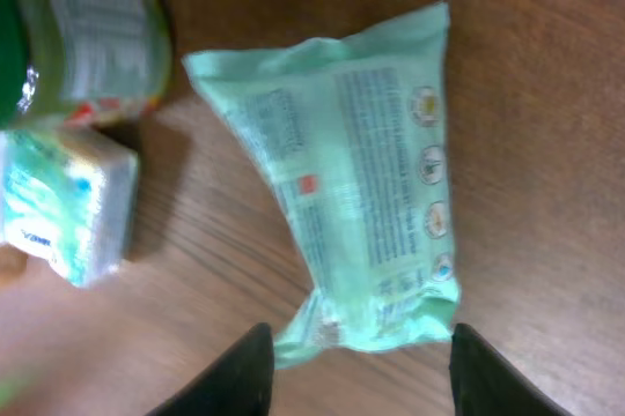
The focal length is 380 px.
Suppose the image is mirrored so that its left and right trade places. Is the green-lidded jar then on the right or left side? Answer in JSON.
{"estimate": "right"}
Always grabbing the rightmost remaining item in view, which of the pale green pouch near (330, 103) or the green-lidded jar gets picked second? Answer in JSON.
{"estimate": "the green-lidded jar"}
